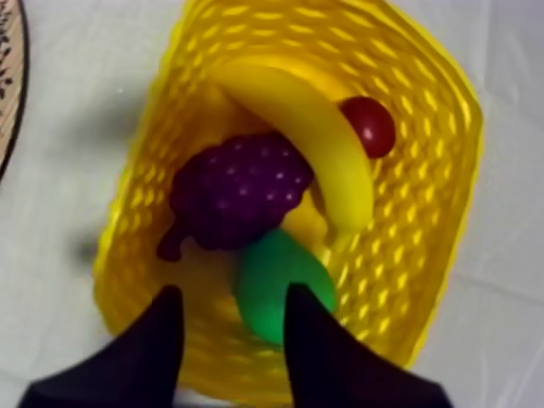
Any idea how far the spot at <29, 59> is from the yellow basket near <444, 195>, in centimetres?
29.2 centimetres
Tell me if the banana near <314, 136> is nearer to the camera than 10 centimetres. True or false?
False
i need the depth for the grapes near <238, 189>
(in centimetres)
24.0 centimetres
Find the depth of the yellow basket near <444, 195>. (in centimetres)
23.9 centimetres
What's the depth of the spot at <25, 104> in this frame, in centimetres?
25.1 centimetres
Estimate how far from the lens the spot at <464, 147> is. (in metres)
0.230 metres
